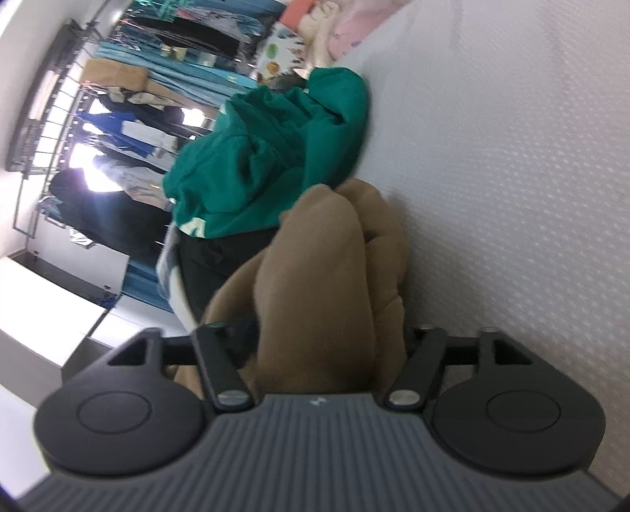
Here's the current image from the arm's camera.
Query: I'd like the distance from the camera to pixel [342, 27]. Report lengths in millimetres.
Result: 1074mm.
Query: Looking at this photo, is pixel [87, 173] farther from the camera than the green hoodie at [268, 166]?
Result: Yes.
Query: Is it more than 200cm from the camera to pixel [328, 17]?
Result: No.
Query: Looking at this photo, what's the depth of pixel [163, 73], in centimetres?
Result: 109.8cm.
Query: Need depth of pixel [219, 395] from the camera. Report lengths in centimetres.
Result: 6.1cm.
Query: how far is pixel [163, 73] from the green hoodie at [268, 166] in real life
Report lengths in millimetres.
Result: 1257mm.
